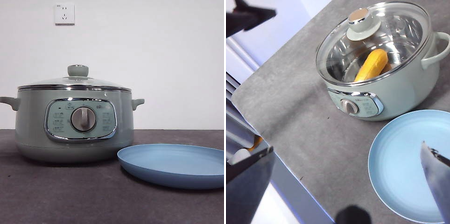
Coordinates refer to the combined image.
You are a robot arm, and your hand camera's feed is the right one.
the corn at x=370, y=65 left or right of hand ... right
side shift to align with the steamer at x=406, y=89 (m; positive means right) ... 0.103
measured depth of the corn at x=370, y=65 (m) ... 0.458
